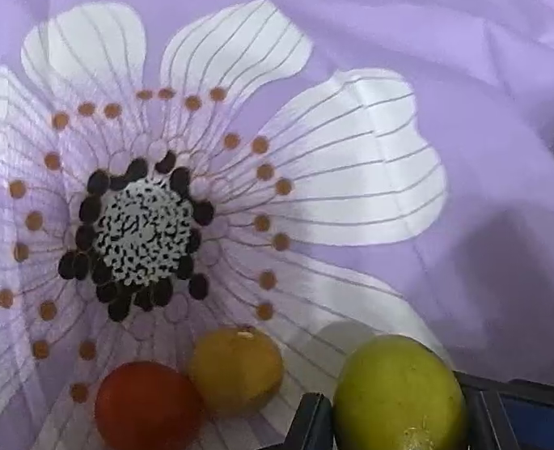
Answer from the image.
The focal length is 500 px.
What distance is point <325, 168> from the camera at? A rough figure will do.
18 cm
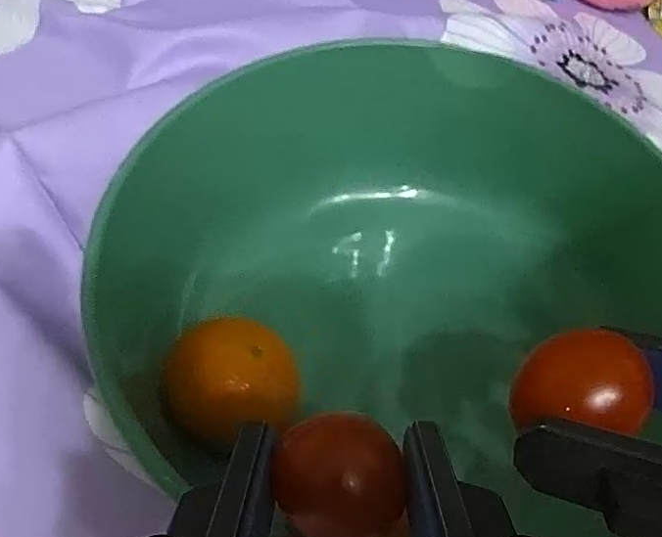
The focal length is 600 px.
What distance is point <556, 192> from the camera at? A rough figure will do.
24 cm
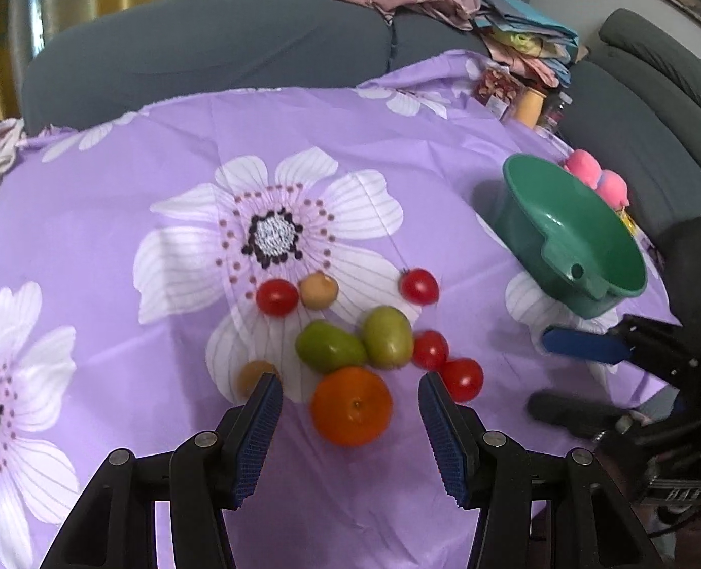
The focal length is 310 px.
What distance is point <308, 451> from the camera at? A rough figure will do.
16 cm
